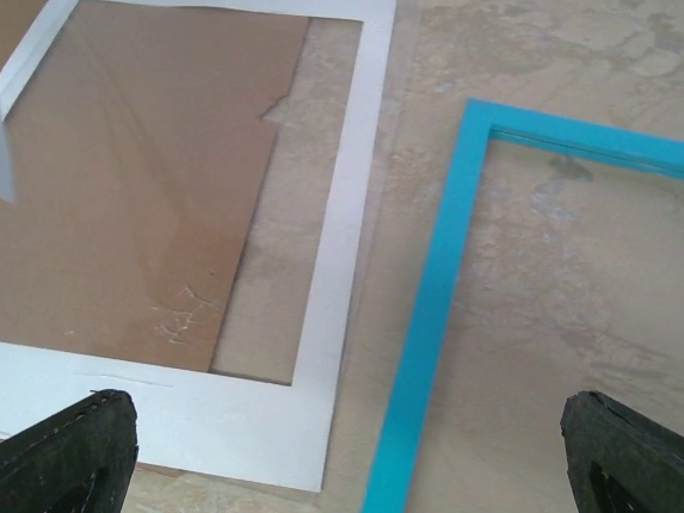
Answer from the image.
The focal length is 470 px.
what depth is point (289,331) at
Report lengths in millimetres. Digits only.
276
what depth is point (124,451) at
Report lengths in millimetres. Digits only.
91
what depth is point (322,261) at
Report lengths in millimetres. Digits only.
295
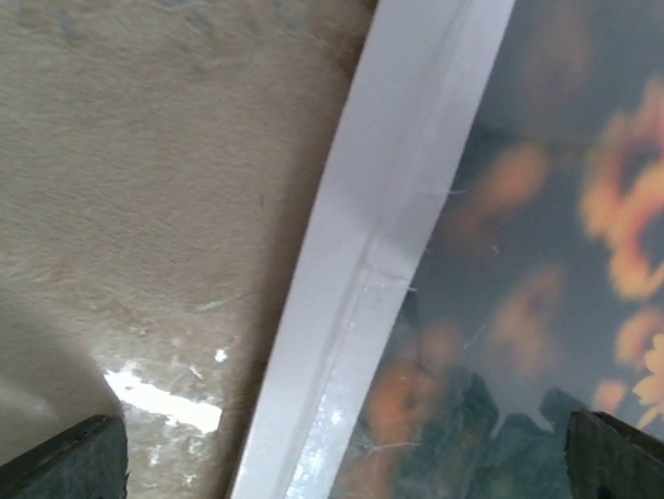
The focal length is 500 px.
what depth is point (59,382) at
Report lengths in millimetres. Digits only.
89
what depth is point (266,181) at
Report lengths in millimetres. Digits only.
93
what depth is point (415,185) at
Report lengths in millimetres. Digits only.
103
